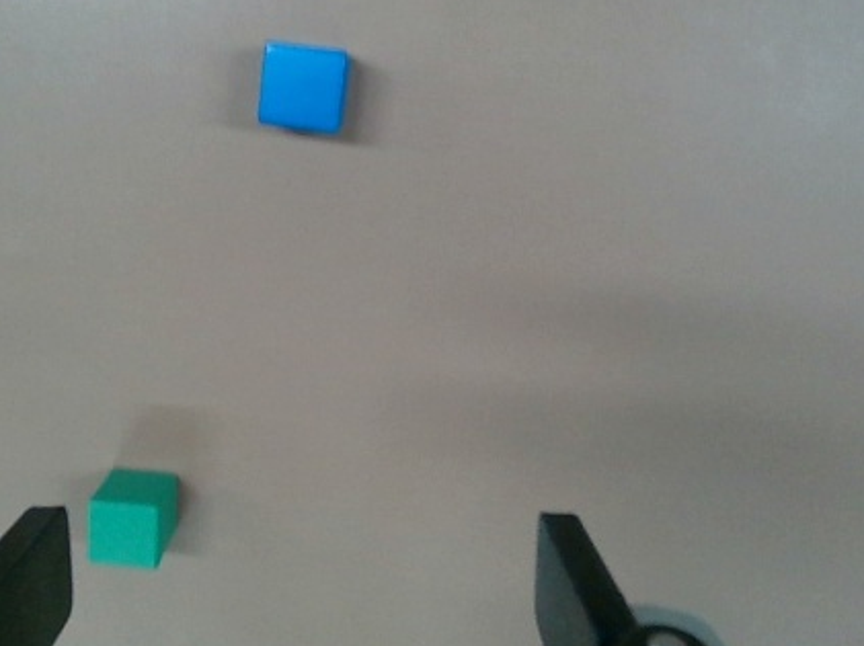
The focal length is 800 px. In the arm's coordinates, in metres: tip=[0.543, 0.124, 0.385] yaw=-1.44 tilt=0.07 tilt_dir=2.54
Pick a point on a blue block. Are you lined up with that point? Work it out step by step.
Blue block: at (302, 91)
Where the gripper would land: (368, 236)
Gap right in the picture ~ -0.038 m
Gap up in the picture ~ 0.098 m
Picture right, in the arm's axes = (cos(yaw), sin(yaw)) = (cos(-1.44), sin(-1.44)) = (0.130, -0.991)
Picture up, in the arm's axes = (-sin(yaw), cos(yaw)) = (0.991, 0.130)
Move = gap right * picture right + gap up * picture up = -0.038 * (0.130, -0.991) + 0.098 * (0.991, 0.130) = (0.092, 0.050) m
Target = tip + move = (0.543, 0.124) + (0.092, 0.050) = (0.635, 0.174) m
Length of the move = sqrt(0.092**2 + 0.050**2) = 0.105 m
Lined up (within 0.02 m)? 0.105 >= 0.02, so no
